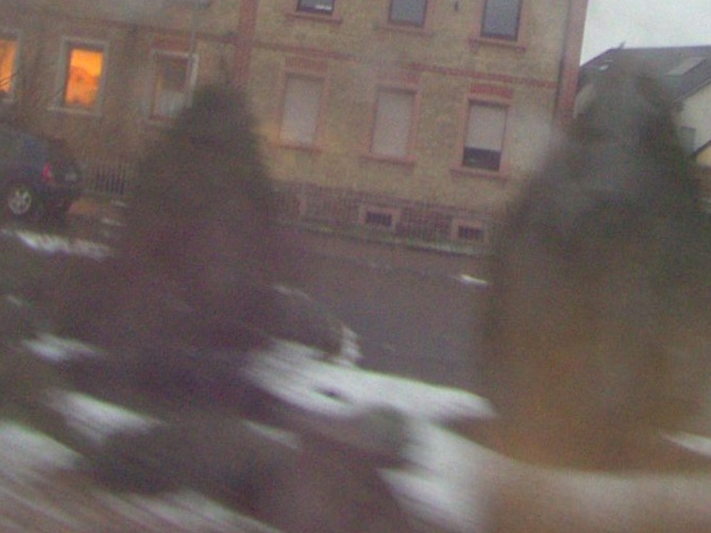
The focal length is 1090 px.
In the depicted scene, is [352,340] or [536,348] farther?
[352,340]

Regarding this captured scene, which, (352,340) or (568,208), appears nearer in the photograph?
(568,208)

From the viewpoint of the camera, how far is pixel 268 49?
2603 cm

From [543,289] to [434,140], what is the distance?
19.4 meters

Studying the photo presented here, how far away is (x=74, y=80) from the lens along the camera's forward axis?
31170mm

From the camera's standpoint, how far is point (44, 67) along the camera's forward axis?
2679 cm

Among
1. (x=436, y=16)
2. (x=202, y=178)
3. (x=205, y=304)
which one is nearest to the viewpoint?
(x=205, y=304)

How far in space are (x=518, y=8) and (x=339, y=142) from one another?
5287mm

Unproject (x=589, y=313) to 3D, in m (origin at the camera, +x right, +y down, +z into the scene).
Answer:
(1.39, 0.27, 6.50)

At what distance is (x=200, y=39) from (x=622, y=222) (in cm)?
2097

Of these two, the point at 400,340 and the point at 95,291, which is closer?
the point at 95,291

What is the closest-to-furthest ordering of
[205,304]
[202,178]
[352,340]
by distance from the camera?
[205,304]
[202,178]
[352,340]

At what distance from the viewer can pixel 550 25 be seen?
82.9 ft

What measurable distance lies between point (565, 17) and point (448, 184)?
4716mm

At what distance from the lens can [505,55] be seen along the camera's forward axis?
25420 mm

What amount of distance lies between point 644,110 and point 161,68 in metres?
21.3

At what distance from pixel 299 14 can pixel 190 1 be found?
8.81ft

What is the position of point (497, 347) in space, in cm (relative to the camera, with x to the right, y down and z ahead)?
(90, 49, 695)

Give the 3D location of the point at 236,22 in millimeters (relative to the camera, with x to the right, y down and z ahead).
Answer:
(-2855, -5678, 26098)

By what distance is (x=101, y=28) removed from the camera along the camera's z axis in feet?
86.8

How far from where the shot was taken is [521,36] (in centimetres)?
2532

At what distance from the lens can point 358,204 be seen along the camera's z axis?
85.6 ft

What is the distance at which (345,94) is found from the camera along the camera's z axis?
25970 mm
